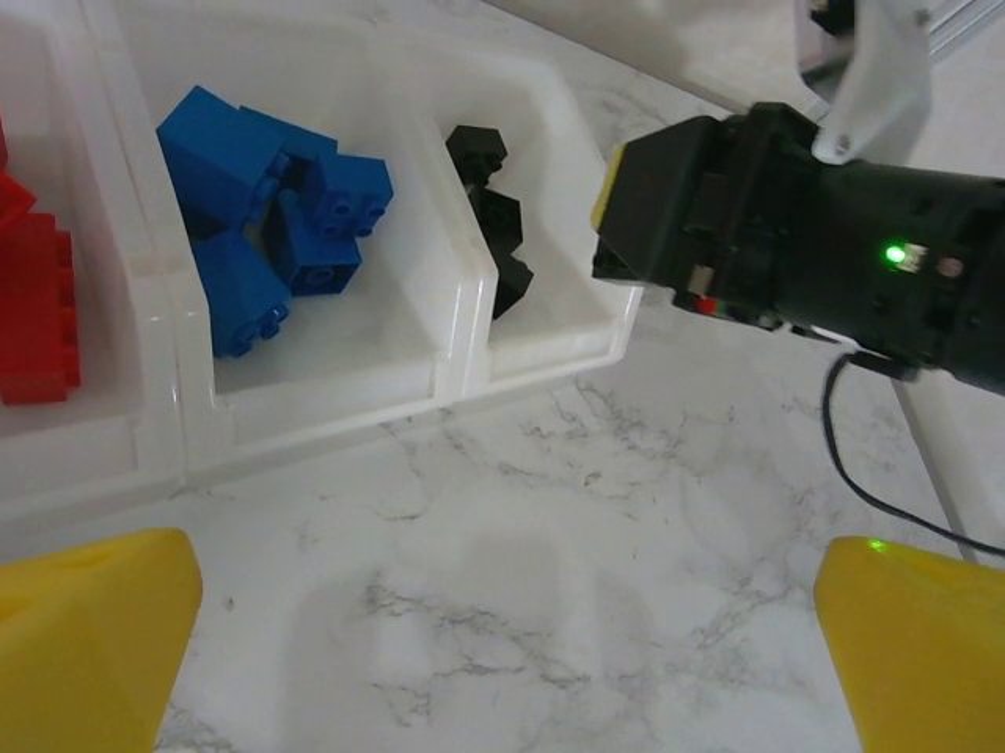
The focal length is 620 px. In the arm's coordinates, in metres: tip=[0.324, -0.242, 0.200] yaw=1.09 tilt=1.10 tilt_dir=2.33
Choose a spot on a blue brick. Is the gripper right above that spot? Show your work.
Blue brick: pixel (245, 294)
Where the gripper would land: (248, 641)
Error right in the image ~ -0.034 m
Error up in the image ~ 0.129 m
Image right, in the arm's axes = (cos(yaw), sin(yaw)) = (cos(1.09), sin(1.09)) = (0.462, 0.887)
Image up, in the arm's axes = (-sin(yaw), cos(yaw)) = (-0.887, 0.462)
Move = error right * image right + error up * image up = -0.034 * (0.462, 0.887) + 0.129 * (-0.887, 0.462) = (-0.130, 0.029) m
New position = tip + move = (0.324, -0.242) + (-0.130, 0.029) = (0.194, -0.213) m
Distance to move = sqrt((-0.130)**2 + 0.029**2) = 0.133 m
Lined up (within 0.02 m)? 0.133 >= 0.02, so no
